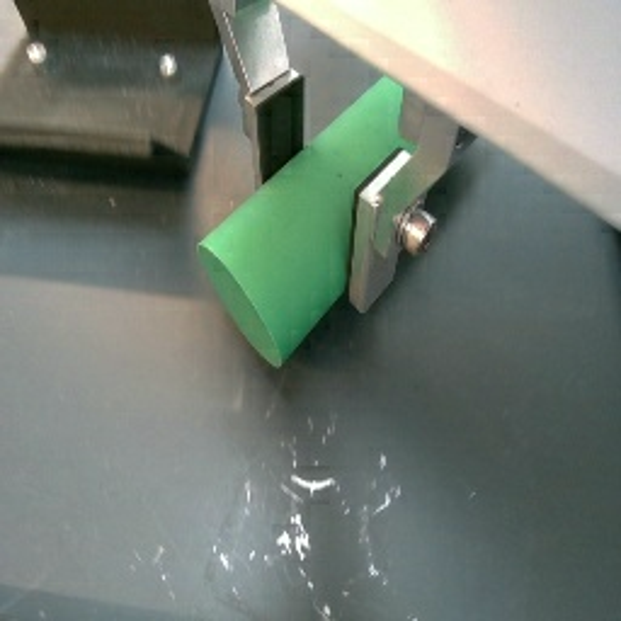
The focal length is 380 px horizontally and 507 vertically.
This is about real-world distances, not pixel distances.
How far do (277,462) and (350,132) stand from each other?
0.096 meters

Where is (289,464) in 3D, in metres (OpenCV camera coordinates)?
(-0.005, 0.042, 0.136)

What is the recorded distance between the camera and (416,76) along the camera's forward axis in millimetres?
72

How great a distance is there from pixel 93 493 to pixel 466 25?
149mm

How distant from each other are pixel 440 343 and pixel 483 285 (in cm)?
3.2

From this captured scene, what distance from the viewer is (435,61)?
0.068m

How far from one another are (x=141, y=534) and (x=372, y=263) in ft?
0.338

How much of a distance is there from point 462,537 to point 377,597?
0.033 meters

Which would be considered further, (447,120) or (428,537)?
(428,537)

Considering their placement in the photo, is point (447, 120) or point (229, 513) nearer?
point (447, 120)

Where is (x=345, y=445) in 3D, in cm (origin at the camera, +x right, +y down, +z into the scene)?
(1.5, 3.7, 13.9)

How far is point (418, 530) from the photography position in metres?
0.128

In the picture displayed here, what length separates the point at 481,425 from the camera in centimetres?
14.1

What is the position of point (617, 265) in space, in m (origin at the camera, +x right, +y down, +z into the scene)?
(0.142, -0.015, 0.169)

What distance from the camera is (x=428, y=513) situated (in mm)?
130

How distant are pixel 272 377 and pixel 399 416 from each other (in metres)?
0.050

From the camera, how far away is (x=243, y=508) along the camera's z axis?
130mm

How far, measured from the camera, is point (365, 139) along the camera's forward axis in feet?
0.462

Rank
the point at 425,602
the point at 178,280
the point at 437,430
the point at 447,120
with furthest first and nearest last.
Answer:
the point at 178,280
the point at 437,430
the point at 425,602
the point at 447,120

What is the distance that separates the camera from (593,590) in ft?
0.396

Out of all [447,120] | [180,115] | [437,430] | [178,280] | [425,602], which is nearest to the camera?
[447,120]

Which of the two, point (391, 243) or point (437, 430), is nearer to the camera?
point (391, 243)

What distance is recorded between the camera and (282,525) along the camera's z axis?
5.04 inches
